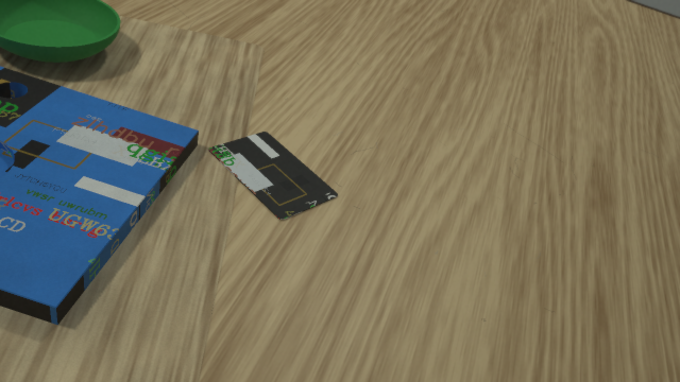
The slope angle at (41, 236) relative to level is 0°.
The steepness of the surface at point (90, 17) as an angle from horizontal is 46°.
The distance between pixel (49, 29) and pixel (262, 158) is 22.4 centimetres.
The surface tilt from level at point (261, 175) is 0°.
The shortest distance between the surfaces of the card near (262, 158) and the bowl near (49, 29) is 12.6 centimetres.
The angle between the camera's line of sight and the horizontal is 38°.
